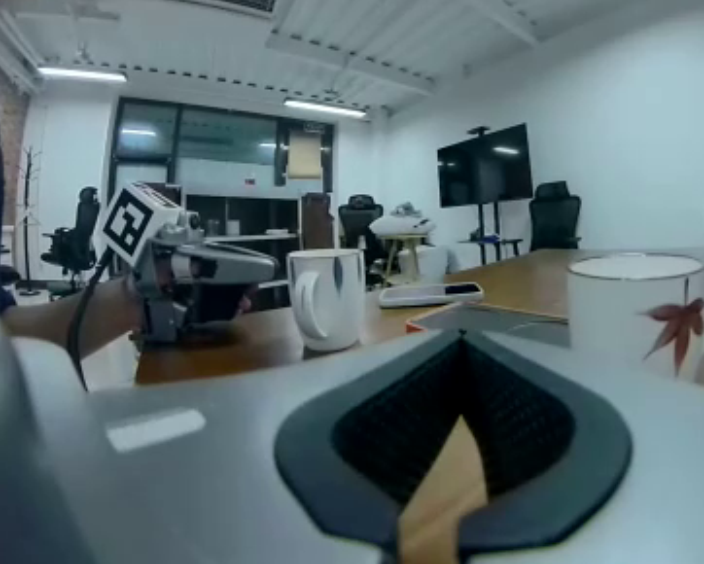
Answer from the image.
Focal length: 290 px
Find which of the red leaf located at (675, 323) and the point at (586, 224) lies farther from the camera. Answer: the point at (586, 224)
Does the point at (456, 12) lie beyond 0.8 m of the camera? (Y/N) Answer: Y
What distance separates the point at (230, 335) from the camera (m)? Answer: ~0.367 m
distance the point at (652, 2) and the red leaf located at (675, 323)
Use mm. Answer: ~3178 mm
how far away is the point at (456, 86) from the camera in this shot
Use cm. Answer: ~312.7 cm
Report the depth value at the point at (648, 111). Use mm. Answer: ~1210 mm
